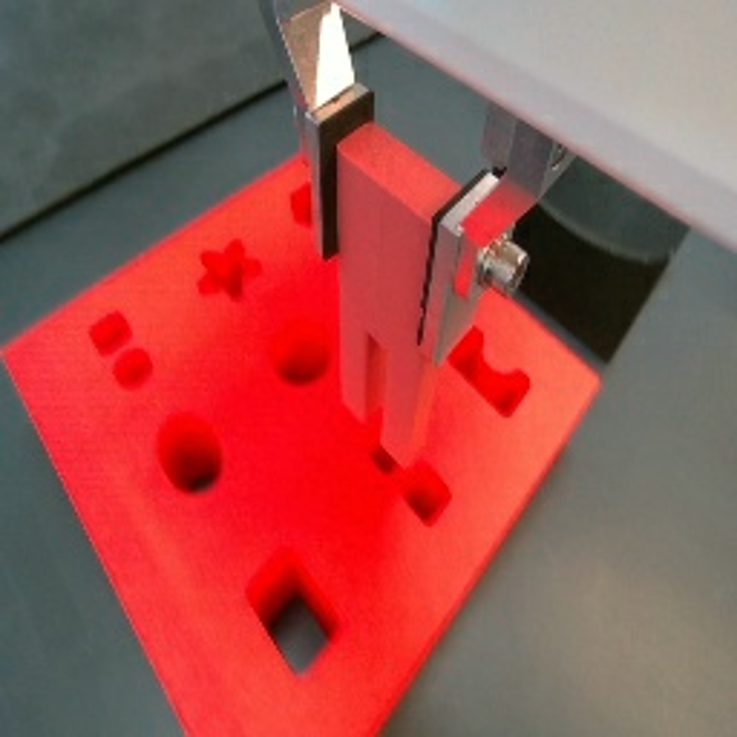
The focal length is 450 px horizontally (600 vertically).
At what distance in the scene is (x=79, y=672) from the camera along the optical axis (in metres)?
0.212

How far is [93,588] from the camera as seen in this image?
22.9 cm

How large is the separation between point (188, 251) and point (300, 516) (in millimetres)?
149

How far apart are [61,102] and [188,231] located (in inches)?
6.91

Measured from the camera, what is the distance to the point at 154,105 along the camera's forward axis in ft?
1.283

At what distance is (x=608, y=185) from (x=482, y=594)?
27.5 cm

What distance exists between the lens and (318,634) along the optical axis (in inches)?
8.86

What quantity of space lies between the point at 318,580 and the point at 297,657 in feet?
0.180

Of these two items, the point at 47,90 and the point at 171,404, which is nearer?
the point at 171,404

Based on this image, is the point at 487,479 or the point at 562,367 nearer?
the point at 487,479

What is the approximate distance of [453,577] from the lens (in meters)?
0.191

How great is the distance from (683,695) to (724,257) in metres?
0.289

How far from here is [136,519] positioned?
19.5 cm

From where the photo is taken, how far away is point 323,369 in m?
0.265

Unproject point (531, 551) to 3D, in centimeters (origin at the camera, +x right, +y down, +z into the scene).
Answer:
(9.5, 7.5, 24.9)

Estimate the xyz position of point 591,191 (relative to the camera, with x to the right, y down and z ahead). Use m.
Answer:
(0.190, -0.111, 0.368)

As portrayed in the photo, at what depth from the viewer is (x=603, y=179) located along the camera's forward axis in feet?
1.198

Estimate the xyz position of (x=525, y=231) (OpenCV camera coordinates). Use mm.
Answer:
(118, -75, 320)

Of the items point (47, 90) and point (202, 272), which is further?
point (47, 90)

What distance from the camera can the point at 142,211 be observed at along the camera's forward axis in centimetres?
36.4

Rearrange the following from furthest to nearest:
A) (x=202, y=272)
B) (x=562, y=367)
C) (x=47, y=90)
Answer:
1. (x=47, y=90)
2. (x=202, y=272)
3. (x=562, y=367)

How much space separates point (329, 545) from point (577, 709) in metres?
0.135

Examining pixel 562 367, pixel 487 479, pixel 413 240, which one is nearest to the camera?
pixel 413 240
